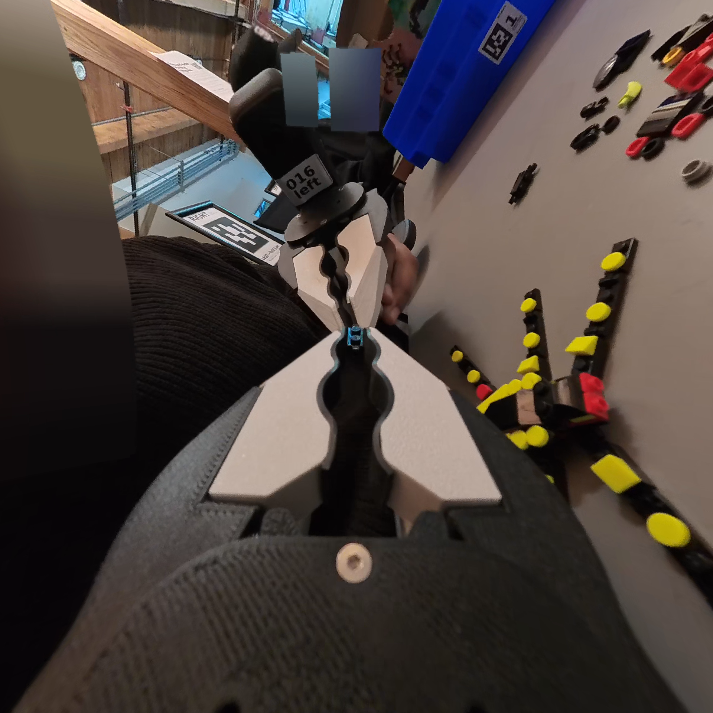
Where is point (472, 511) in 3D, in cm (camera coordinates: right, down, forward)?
(2.4, 3.2, 6.2)

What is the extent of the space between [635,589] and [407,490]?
3.31 inches

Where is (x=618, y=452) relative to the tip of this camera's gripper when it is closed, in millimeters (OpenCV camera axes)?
(89, 47, -51)

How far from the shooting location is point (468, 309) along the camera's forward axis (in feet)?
0.771

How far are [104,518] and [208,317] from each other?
0.147 m

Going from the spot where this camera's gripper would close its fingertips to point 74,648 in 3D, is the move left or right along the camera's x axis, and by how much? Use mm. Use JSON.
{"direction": "left", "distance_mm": 41}

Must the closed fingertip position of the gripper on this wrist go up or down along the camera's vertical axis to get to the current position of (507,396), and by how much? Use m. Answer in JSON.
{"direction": "down", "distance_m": 0.032}

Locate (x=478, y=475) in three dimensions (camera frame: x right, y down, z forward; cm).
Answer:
(2.8, 2.7, 6.8)

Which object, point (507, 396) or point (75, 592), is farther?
point (75, 592)

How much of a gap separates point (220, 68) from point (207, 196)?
6.820 ft

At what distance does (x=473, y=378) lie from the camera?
0.182 meters

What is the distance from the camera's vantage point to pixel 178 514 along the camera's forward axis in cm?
6.1

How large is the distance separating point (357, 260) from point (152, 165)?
212.53 inches

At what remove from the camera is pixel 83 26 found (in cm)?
141.7

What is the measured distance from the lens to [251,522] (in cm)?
6.0

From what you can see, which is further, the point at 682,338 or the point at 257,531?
the point at 682,338

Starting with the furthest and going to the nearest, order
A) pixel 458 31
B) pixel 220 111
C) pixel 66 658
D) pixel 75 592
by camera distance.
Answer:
pixel 220 111 > pixel 458 31 > pixel 75 592 > pixel 66 658

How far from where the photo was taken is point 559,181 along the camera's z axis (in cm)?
19.2

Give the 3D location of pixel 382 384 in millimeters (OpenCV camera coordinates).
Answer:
(9, 9, 101)

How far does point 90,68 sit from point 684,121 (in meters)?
4.582

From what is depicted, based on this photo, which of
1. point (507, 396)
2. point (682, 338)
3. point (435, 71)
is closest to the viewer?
point (682, 338)

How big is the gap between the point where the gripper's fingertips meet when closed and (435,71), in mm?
390

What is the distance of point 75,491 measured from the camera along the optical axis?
16.2 cm

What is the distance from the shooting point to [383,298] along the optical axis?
20.5 centimetres

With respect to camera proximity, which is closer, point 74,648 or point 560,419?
point 74,648

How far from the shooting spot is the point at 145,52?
4.746 feet

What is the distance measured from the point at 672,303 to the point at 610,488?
70mm
